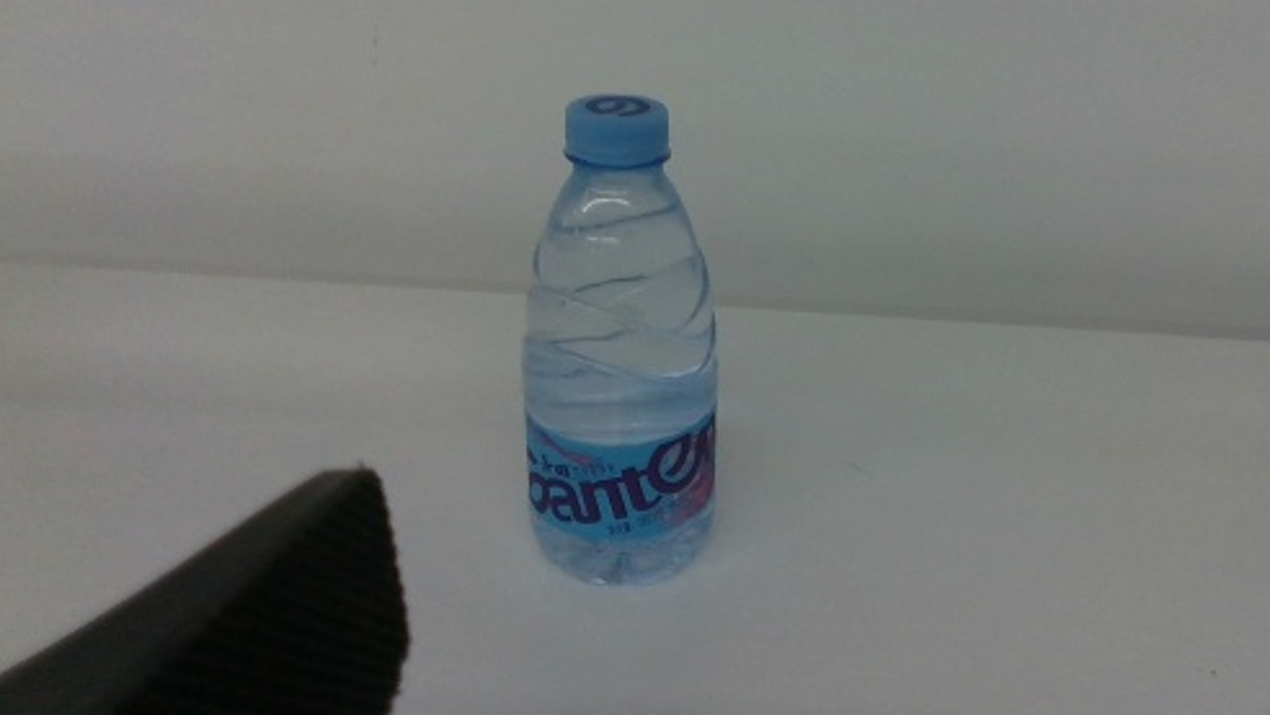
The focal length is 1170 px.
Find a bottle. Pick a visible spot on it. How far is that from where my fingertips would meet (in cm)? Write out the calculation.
Where the fingertips would meet: pixel (876, 560), depth: about 11.9 cm
Bottle: pixel (620, 318), depth: about 36.2 cm
Forward = object depth - fingertip depth = 36.2 - 11.9 = 24.3 cm
Right of the fingertips: about -6.6 cm
Down from the fingertips: about -1.0 cm
Distance = sqrt(forward^2 + right^2 + down^2) = sqrt(24.3^2 + (-6.6)^2 + (-1.0)^2) = 25.2 cm
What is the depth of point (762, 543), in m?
0.435
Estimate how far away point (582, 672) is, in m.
0.370
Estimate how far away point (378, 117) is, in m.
0.623
